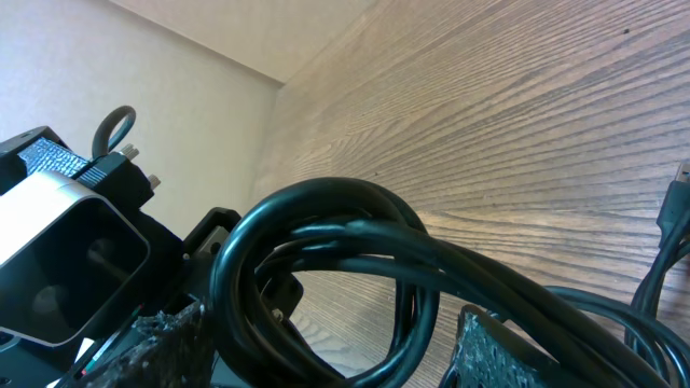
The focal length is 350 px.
I'm trying to figure out if the surface at (444, 116) or the surface at (77, 217) is closer to the camera. Which?
[A] the surface at (77, 217)
[B] the surface at (444, 116)

[A]

Find the distance between the surface at (115, 216) and the camera.
[A] 7.9 centimeters
[B] 11.8 centimeters

[B]

the surface at (157, 269) further than 10 centimeters from cam
[A] Yes
[B] No

[A]

In this picture, how far from the camera is the surface at (662, 128)?
[A] 20.5 centimeters
[B] 35.4 centimeters
[C] 61.0 centimeters

[A]

